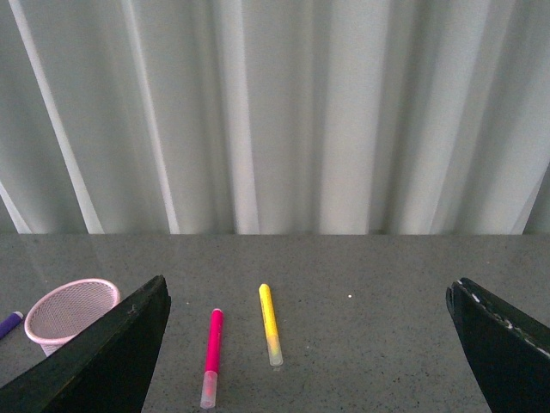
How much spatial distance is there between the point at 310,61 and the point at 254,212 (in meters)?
0.271

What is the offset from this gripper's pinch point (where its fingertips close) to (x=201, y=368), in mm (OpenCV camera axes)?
(-96, 165, 304)

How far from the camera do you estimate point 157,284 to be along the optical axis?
0.303 feet

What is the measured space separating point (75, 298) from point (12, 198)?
14.38 inches

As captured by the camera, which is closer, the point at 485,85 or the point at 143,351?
the point at 143,351

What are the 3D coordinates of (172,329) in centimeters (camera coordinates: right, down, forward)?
(-13.9, 16.0, 45.7)

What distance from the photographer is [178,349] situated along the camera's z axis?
1.411ft

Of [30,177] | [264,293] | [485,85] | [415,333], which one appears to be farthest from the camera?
[30,177]

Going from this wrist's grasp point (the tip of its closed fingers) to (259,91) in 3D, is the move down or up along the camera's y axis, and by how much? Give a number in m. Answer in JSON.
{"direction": "up", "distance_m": 0.202}

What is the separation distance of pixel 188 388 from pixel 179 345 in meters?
0.064

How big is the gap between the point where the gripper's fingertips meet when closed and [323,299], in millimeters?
418

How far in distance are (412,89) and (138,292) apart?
0.571 metres

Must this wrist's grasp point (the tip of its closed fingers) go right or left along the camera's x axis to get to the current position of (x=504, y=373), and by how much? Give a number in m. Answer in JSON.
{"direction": "right", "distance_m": 0.045}

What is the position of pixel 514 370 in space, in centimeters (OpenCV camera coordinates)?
(5.3, 3.5, 7.5)

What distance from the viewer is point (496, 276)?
1.767ft

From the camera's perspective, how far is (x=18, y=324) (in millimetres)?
471

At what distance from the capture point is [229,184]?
2.087ft

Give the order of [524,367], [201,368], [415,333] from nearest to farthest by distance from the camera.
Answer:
[524,367]
[201,368]
[415,333]

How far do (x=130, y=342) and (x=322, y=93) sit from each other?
1.728ft

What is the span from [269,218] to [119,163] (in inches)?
11.62

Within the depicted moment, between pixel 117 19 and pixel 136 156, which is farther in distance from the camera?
pixel 136 156

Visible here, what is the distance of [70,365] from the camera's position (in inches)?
2.53

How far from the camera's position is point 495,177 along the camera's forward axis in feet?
1.992

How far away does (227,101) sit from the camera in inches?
21.34

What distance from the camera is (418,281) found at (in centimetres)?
53.0

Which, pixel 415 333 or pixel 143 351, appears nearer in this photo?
pixel 143 351

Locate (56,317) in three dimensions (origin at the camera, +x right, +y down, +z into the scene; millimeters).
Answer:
(-236, 116, 365)
